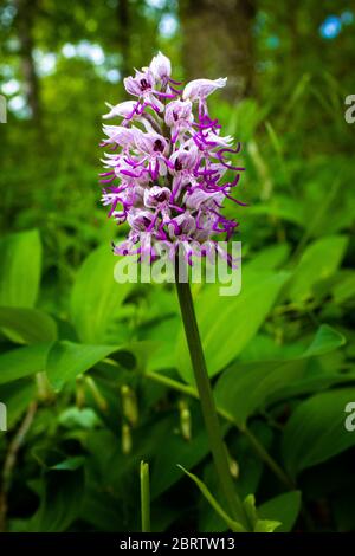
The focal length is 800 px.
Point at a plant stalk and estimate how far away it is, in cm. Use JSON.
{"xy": [208, 400], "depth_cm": 26.5}
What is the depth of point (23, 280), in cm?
38.5
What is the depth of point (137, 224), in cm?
26.7
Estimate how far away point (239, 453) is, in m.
0.34
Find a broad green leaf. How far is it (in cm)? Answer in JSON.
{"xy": [268, 377], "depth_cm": 29.9}
